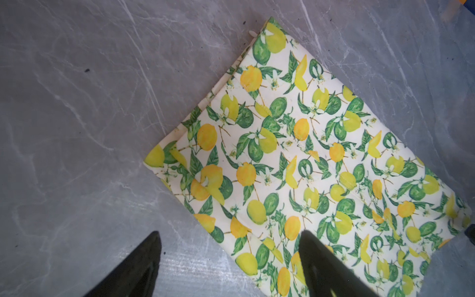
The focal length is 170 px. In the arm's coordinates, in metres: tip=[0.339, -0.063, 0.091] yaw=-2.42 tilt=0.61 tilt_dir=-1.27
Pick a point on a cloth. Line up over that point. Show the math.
Cloth: at (281, 159)
Spot straight below the gripper: (214, 208)
Offset right in the picture ≈ 0.072 m
Offset up in the picture ≈ 0.043 m
Picture right, in the arm's axes = (cos(yaw), sin(yaw)) = (cos(-2.42), sin(-2.42)) = (-0.751, -0.661)
Picture up, in the arm's axes = (-sin(yaw), cos(yaw)) = (0.661, -0.751)
Move = offset right × picture right + offset up × picture up = 0.072 × (-0.751, -0.661) + 0.043 × (0.661, -0.751) = (-0.026, -0.080) m
New position = tip + move = (0.339, -0.063) + (-0.026, -0.080) = (0.313, -0.143) m
Distance to move = √((-0.026)² + (-0.080)²) = 0.084 m
Already lined up (within 0.02 m)? 0.084 ≥ 0.02, so no
